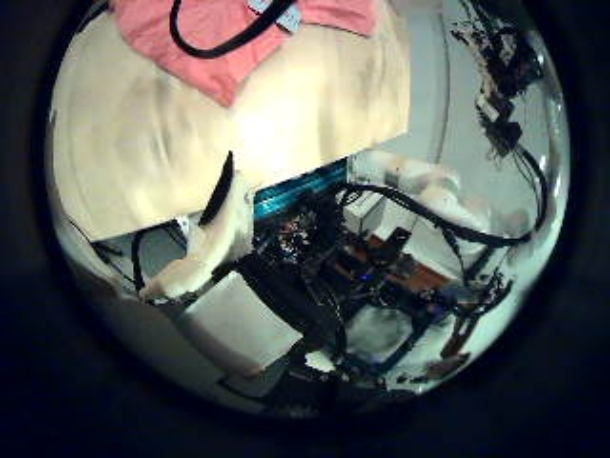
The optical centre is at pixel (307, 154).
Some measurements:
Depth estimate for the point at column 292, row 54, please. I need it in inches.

8.3 in.

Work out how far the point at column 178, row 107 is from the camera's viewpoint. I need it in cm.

13.9 cm.

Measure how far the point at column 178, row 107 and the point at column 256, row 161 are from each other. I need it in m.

0.140 m.

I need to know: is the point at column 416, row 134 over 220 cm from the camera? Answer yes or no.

No.

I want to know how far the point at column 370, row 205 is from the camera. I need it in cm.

114.8 cm.

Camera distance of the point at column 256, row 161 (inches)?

9.0 in.

